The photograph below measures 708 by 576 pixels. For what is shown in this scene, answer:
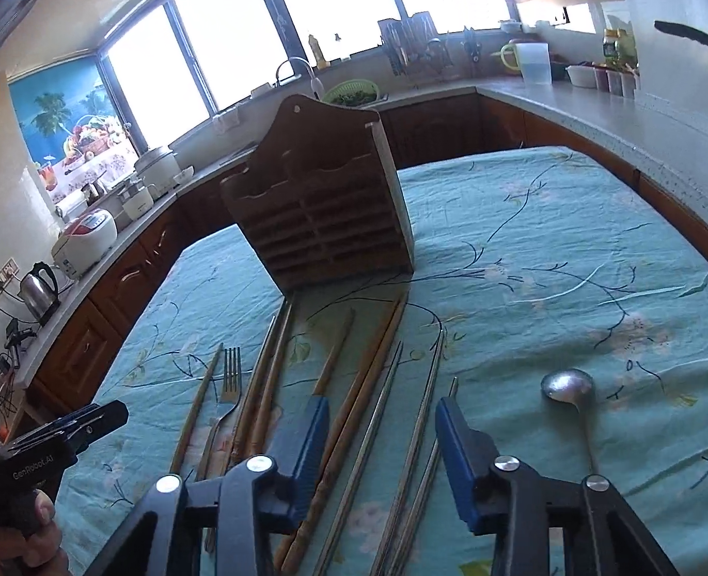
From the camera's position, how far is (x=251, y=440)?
204 mm

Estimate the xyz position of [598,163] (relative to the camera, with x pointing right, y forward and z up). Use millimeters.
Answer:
(369, 359, 208)

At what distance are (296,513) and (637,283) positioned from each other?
0.908 feet

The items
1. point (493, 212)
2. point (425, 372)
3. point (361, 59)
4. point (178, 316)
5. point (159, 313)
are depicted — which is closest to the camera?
point (425, 372)

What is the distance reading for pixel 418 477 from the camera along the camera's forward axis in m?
0.149

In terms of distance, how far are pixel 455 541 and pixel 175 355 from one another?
0.344m

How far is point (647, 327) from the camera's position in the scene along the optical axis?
5.95 inches

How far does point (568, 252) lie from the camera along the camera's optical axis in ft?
0.775

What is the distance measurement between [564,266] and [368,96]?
1.346m

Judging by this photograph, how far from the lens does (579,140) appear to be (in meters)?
0.402

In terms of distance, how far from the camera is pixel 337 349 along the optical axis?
0.799 feet

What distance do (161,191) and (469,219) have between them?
1.758 metres

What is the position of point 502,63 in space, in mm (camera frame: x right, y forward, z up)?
(670, 1132, 1112)

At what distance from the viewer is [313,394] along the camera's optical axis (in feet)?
0.697

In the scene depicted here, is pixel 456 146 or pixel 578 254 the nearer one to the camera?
pixel 578 254

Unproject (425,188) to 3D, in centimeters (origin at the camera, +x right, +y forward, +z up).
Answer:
(9.6, 41.8, 13.8)

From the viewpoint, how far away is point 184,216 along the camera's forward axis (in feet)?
4.541

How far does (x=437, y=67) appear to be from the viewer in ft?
4.028

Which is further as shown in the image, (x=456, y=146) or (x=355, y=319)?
(x=456, y=146)

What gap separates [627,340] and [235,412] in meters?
0.301

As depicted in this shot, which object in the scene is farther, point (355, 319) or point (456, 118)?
point (456, 118)

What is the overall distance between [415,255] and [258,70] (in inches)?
76.04

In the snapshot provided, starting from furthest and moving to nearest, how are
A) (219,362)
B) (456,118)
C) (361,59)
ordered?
(361,59), (456,118), (219,362)
